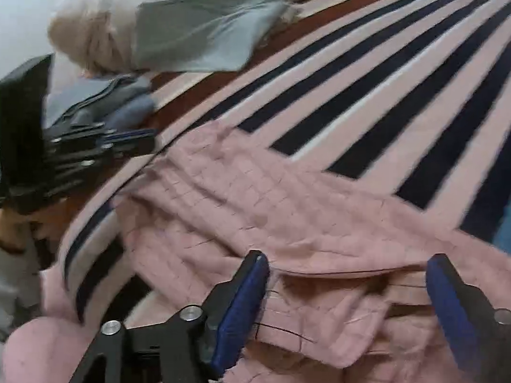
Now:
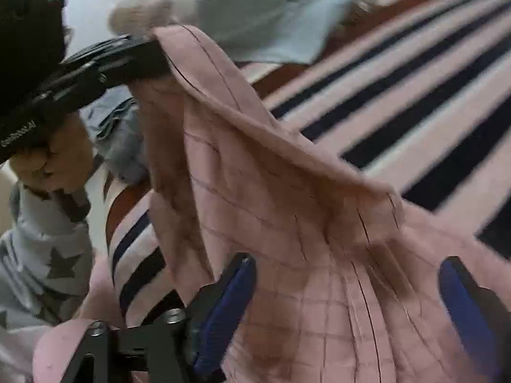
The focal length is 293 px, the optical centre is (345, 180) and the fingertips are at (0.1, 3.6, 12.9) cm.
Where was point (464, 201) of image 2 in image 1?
[378, 170]
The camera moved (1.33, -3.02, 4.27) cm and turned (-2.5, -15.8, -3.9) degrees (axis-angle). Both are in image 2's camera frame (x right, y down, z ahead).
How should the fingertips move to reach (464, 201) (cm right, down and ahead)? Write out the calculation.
In image 1: (378, 170)
Lens distortion: small
Without the rotation = (378, 170) rotated by (2.5, 15.8, 3.9) degrees = (466, 161)
Disparity in y = 161 - 201 = -40 px
Pixels from centre = 161 - 180 = -19 px
Depth = (focal length * move down - pixels from centre * move ahead) / disparity = (293 * (-3.02) - (-19) * 4.27) / (-40) = (-884.86 - (-81.13)) / (-40) = -803.73 / (-40) = 20.1 cm
Right of the camera ≈ 8.7 cm
Down from the camera ≈ 1.5 cm
From the fingertips = (right, down, depth) - fingertips = (8.7, 1.5, 20.1) - (0.1, 3.6, 12.9) = (8.6, -2.1, 7.2) cm
If I closed now, would that point be between the fingertips? no
